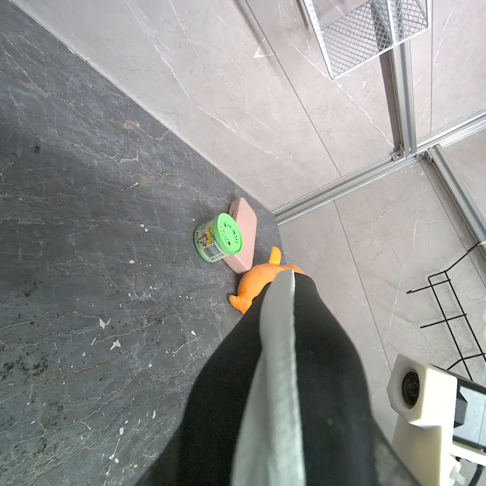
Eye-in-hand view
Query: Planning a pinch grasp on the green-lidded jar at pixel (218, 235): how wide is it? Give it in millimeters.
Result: Around 80 mm
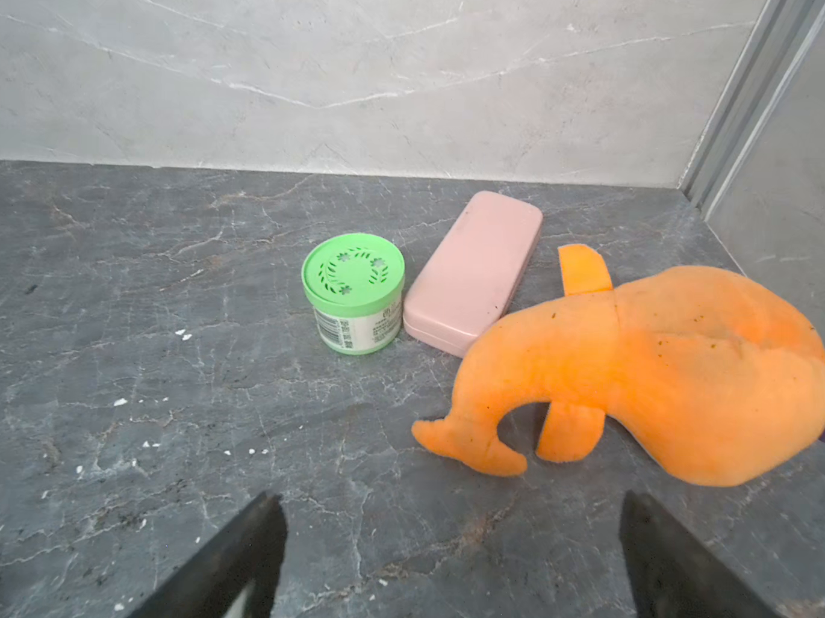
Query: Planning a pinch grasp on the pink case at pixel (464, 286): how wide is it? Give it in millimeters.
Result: Around 69 mm
